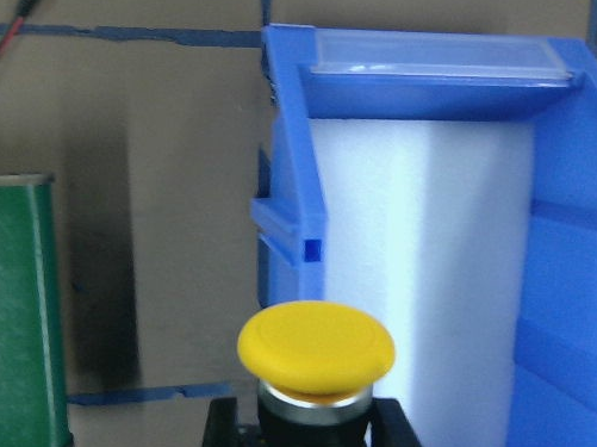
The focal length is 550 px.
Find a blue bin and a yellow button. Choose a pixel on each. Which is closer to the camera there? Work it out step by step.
Blue bin: at (574, 428), depth ≈ 34.0 cm
Yellow button: at (312, 348), depth ≈ 14.8 cm
Depths: 14.8 < 34.0
Closer to the camera: yellow button
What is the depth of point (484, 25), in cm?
37.9
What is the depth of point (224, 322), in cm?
38.4
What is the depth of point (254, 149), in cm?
36.6
